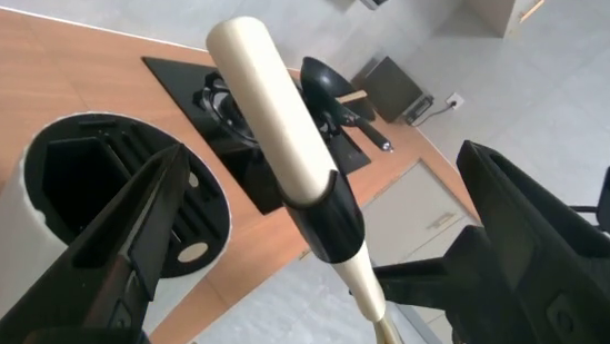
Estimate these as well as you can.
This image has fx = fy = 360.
What's the distance to the point at (x=270, y=248) from the camera position?
A) 65.0 cm
B) 33.4 cm
C) 126.6 cm

A)

What's the distance to the point at (x=573, y=90) from the camera position?
A) 157.0 cm
B) 73.8 cm

A)

What's the distance to the point at (x=277, y=242) from the camera position?
A) 280.2 cm
B) 33.1 cm
C) 67.5 cm
D) 137.5 cm

C)

What's the distance to the point at (x=256, y=224) from the camera position?
A) 66.2 cm
B) 40.9 cm
C) 107.0 cm

A)

